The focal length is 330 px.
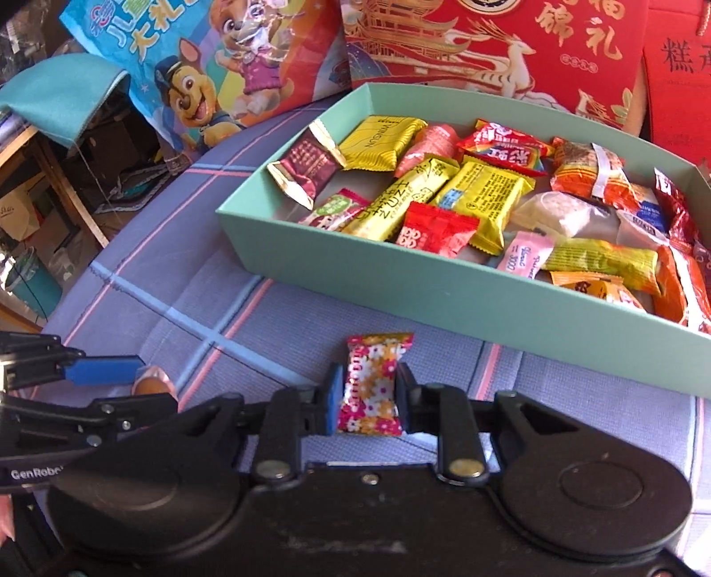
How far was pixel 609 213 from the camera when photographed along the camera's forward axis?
0.204 metres

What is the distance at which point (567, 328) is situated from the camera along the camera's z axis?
13.9cm

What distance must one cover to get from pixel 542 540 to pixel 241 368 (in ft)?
0.589

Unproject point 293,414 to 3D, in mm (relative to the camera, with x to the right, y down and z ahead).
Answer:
(-19, 30, 77)

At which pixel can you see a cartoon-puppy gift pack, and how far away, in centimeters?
(200, 76), 34.5 centimeters

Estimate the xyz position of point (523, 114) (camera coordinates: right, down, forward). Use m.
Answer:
(0.152, -0.176, 0.264)

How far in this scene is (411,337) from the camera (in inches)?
6.25

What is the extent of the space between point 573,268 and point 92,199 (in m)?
1.794

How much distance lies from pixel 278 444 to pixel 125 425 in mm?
119

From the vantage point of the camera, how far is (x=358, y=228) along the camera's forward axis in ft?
0.667

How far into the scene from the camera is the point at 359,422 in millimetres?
136

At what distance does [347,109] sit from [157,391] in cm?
29.0

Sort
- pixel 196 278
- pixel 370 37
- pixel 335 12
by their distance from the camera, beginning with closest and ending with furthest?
pixel 196 278, pixel 370 37, pixel 335 12

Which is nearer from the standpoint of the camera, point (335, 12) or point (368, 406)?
point (368, 406)

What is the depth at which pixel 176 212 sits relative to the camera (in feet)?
0.964

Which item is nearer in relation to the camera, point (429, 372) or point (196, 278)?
point (429, 372)

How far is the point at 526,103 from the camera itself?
0.837ft

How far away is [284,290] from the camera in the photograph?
0.214 metres
